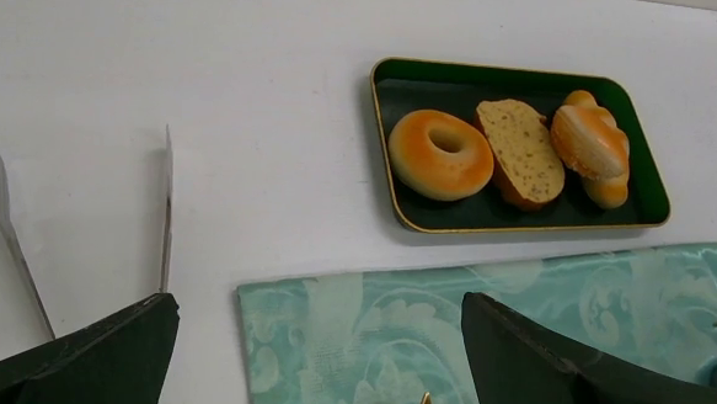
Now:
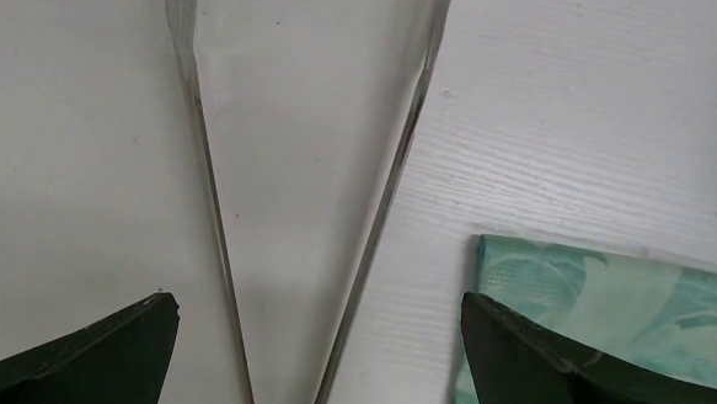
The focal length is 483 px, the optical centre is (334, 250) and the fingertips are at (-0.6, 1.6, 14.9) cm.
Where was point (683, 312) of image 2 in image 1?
[374, 298]
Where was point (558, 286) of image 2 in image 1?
[294, 304]
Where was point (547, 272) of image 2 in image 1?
[285, 297]
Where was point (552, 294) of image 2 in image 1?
[292, 310]
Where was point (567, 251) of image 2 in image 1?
[292, 281]
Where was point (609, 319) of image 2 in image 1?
[335, 316]
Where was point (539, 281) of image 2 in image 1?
[281, 304]
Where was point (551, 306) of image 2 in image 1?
[294, 318]
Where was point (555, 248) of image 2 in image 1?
[283, 281]
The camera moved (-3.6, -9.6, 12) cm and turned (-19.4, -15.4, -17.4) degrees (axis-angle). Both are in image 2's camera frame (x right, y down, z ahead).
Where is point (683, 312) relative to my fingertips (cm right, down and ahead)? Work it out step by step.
Same point in image 1: (374, 298)
Lens distortion: small
Corrected for the turn = (374, 298) rotated by (19.4, 15.4, 17.4) degrees = (521, 163)
Parallax in x = 521 − 683 = -162 px
Pixels from centre = 521 − 334 = 187 px
Depth = (focal length × move right − pixels from centre × move ahead) / parallax = (483 × (-3.6) − 187 × 12) / (-162) = (-1738.8 − 2244) / (-162) = -3982.8 / (-162) = 24.6 cm
Right of the camera ≈ 18.0 cm
Down from the camera ≈ 3.2 cm
From the fingertips = (right, down, depth) − fingertips = (18.0, 3.2, 24.6) − (-0.6, 1.6, 14.9) = (18.6, 1.6, 9.7) cm
Between the fingers? no
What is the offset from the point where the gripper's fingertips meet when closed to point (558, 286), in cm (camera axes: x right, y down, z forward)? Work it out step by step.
Same point in image 1: (294, 304)
Lens distortion: small
Corrected for the turn = (294, 304) rotated by (19.4, 15.4, 17.4) degrees = (436, 145)
Parallax in y = 145 − 286 = -141 px
Pixels from centre = 145 − 250 = -105 px
Depth = (focal length × move down − pixels from centre × move ahead) / parallax = (483 × (-9.6) − (-105) × 12) / (-141) = (-4636.8 − (-1260)) / (-141) = -3376.8 / (-141) = 23.9 cm
Right of the camera ≈ 11.3 cm
Down from the camera ≈ 1.8 cm
From the fingertips = (right, down, depth) − fingertips = (11.3, 1.8, 23.9) − (-0.6, 1.6, 14.9) = (11.9, 0.2, 9.0) cm
Between the fingers? no
